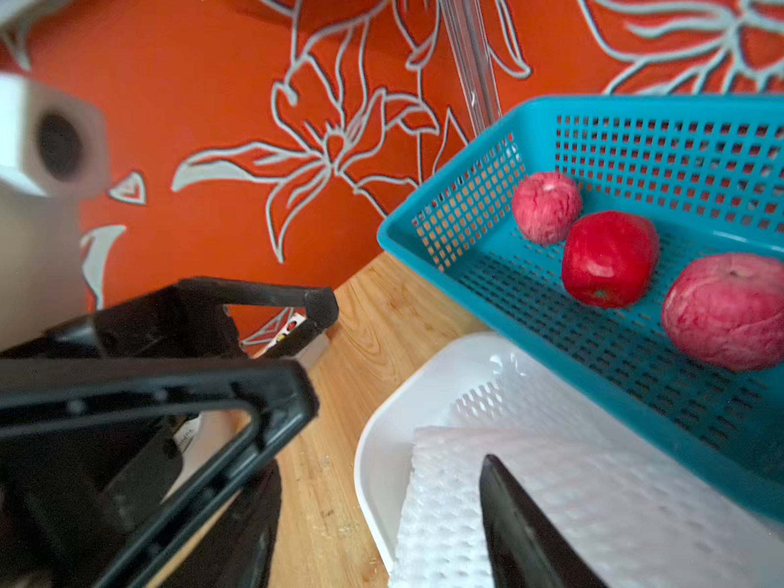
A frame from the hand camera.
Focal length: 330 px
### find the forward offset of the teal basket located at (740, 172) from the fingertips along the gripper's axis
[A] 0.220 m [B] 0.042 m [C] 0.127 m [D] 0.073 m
[A] 0.220 m

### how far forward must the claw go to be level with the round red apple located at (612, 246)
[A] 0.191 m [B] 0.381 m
[A] 0.191 m

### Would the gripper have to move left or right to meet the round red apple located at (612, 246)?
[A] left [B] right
[B] right

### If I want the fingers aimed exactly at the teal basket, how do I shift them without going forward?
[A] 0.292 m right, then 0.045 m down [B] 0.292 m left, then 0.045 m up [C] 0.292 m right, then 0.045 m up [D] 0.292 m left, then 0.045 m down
[C] 0.292 m right, then 0.045 m up

